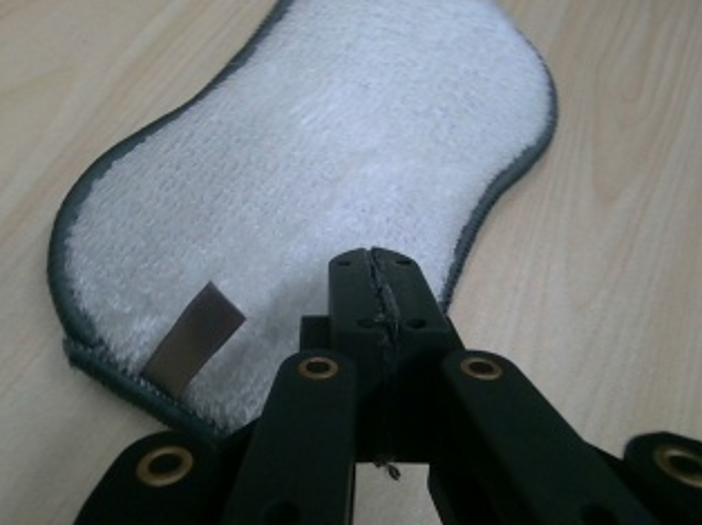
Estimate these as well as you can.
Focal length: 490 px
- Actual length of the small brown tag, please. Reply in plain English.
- Taking its longest dimension, the small brown tag measures about 26 mm.
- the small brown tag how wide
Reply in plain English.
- The real width of the small brown tag is roughly 11 mm.
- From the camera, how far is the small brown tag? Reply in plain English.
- The distance from the camera to the small brown tag is 122 mm.
